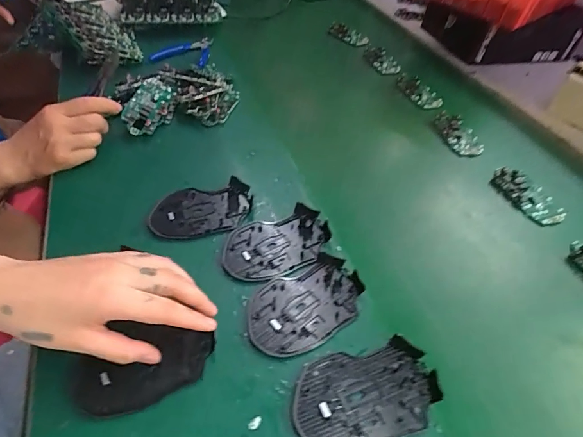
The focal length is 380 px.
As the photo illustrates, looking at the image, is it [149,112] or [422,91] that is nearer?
[149,112]

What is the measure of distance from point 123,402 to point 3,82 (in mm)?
1334

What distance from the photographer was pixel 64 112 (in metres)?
0.441

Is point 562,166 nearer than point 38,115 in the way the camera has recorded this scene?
No

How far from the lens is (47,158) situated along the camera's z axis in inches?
17.47

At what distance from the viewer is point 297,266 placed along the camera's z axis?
386mm

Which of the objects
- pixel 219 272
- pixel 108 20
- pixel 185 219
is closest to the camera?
pixel 219 272

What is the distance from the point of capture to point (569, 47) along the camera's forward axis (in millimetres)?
784

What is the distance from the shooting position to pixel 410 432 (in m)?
0.293

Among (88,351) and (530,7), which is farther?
(530,7)

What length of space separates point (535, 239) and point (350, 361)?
28.6cm

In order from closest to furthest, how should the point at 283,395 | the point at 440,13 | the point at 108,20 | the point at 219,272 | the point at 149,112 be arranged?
the point at 283,395 → the point at 219,272 → the point at 149,112 → the point at 108,20 → the point at 440,13

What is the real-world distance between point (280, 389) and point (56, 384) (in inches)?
7.06

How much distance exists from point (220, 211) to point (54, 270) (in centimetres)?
19.5

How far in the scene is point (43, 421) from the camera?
0.902ft

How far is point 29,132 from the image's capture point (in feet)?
1.440

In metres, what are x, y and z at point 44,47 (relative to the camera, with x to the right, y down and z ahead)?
(-0.454, -0.313, 0.667)

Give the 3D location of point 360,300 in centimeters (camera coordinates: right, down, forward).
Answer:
(6.4, 7.8, 36.7)

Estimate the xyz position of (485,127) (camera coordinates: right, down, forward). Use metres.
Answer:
(0.289, -0.136, 0.592)

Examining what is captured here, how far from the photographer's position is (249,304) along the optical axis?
356 millimetres

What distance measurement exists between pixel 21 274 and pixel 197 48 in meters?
0.580

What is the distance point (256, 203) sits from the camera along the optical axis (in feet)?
1.461
